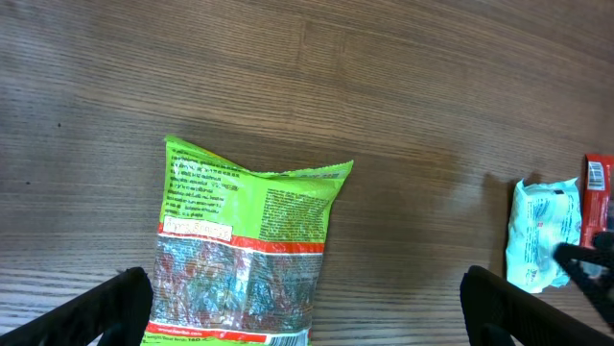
How far in front of the end effector tip, along its axis, is the green snack bag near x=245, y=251?
11.2 centimetres
Does the ray from the fingers go within 5 centimetres of the green snack bag?
no
